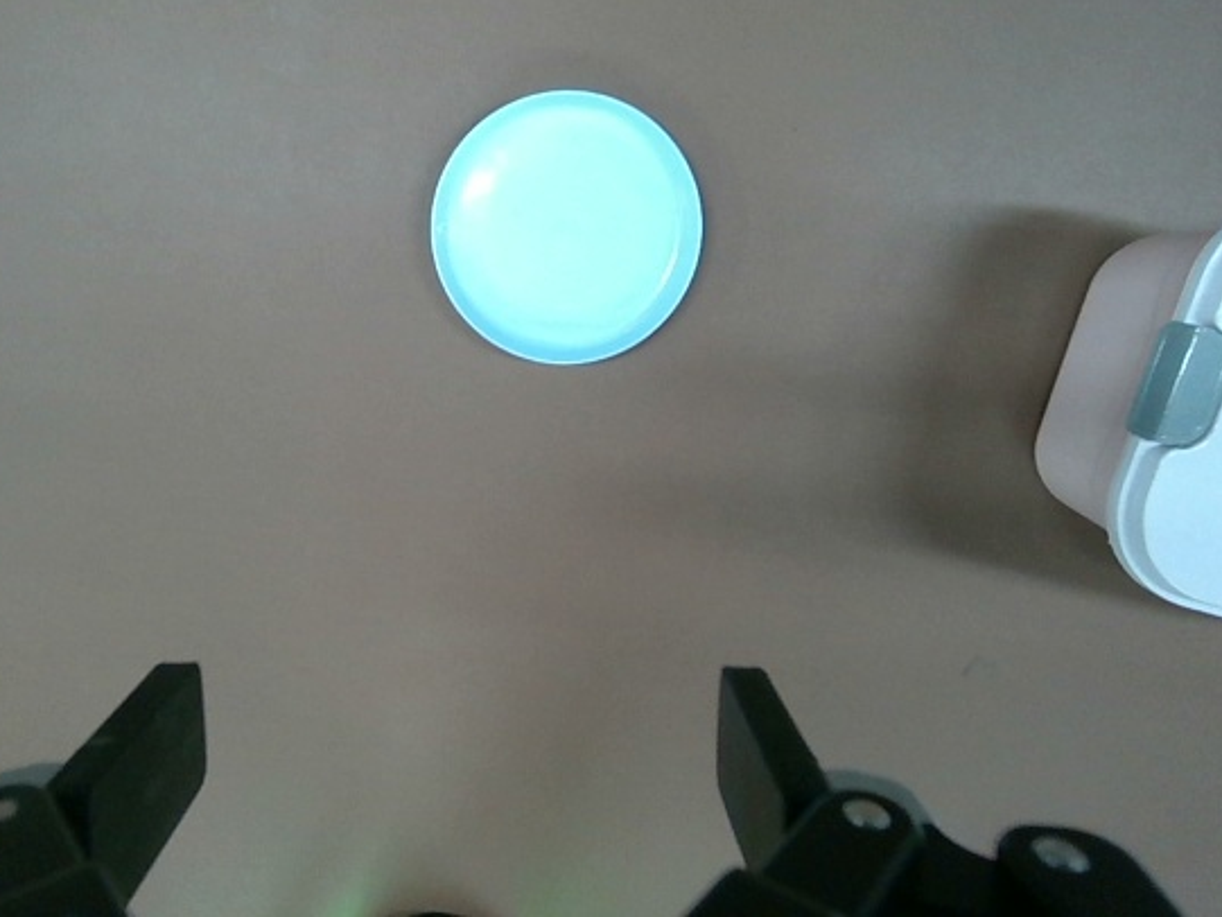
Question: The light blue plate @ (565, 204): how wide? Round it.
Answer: Just about 18 cm.

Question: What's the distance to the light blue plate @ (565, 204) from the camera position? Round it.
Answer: Looks like 60 cm.

